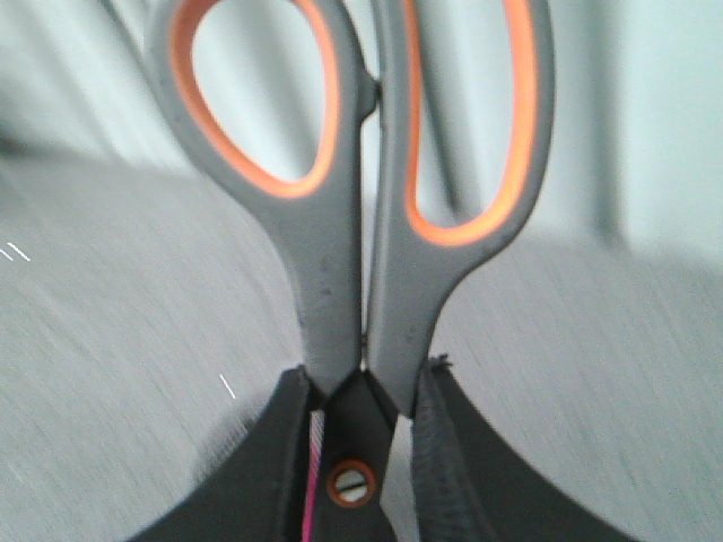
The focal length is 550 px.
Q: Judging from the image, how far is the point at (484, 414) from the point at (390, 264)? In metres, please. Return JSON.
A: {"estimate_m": 0.295}
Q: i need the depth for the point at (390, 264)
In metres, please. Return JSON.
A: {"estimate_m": 0.097}
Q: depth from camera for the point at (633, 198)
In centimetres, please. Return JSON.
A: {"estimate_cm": 44.4}
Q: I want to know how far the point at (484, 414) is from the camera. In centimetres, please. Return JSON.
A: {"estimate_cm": 36.5}
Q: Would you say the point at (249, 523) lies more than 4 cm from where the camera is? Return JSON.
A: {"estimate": true}
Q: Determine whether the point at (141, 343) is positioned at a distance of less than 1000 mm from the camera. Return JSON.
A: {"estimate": true}
